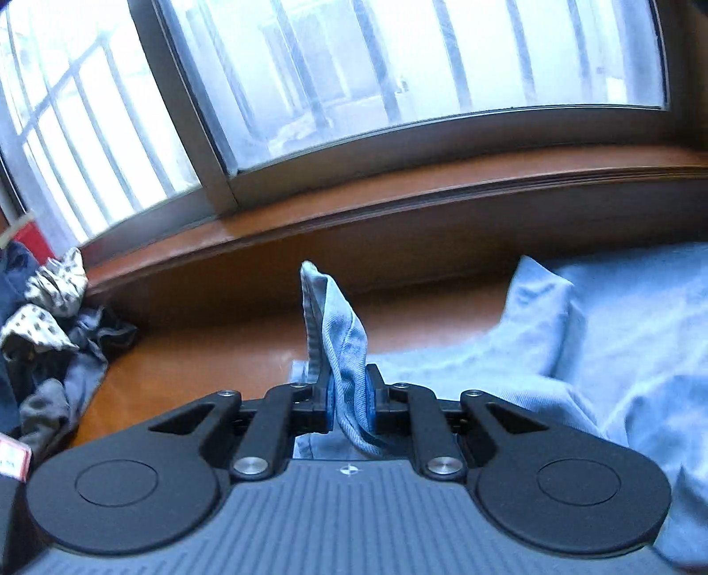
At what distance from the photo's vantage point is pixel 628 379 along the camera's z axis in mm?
163

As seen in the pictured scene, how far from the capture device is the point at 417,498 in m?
0.053

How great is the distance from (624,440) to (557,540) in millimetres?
161

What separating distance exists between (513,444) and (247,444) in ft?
0.205

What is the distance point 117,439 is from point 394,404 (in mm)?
84

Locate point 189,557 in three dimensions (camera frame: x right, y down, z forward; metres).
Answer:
(-0.027, 0.040, 0.035)

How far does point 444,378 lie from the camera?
8.63 inches

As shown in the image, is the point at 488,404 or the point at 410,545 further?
the point at 488,404

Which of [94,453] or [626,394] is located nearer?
[94,453]

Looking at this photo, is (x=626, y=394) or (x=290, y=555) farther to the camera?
(x=626, y=394)

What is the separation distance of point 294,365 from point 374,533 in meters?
0.242

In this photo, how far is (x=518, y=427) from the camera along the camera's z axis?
3.13 inches

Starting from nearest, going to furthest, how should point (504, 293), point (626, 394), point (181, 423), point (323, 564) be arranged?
point (323, 564), point (181, 423), point (626, 394), point (504, 293)

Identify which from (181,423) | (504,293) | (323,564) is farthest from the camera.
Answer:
(504,293)

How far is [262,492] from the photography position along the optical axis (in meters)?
0.053

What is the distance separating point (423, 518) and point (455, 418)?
0.049m

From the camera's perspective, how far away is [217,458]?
0.070 m

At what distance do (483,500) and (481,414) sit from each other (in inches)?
1.43

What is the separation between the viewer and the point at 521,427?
0.258 feet

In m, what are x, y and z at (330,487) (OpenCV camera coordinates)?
(-0.005, 0.035, 0.056)

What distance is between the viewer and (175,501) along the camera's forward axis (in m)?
0.046

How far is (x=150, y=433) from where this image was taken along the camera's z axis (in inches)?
2.57

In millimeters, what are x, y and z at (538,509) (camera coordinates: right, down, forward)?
(33, 38, 45)
